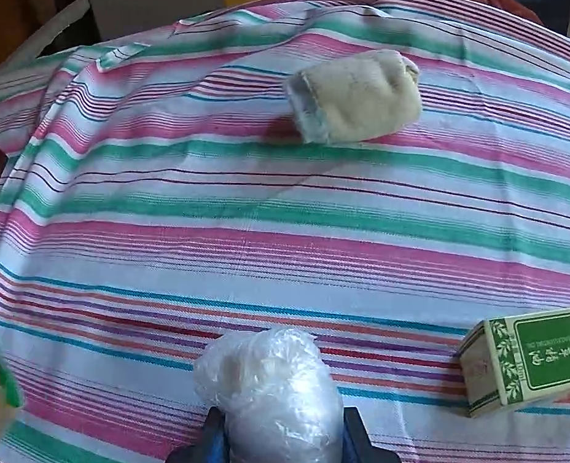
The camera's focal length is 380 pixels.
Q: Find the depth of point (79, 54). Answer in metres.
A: Roughly 0.355 m.
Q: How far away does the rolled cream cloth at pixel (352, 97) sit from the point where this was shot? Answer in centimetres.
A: Maybe 18.4 cm.
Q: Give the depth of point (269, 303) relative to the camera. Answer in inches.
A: Maybe 6.3 in.
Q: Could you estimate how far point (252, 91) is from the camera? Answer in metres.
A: Looks like 0.252 m.
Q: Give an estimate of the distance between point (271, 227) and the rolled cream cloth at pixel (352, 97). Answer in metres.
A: It's about 0.079 m.
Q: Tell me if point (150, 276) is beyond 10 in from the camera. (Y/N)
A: N
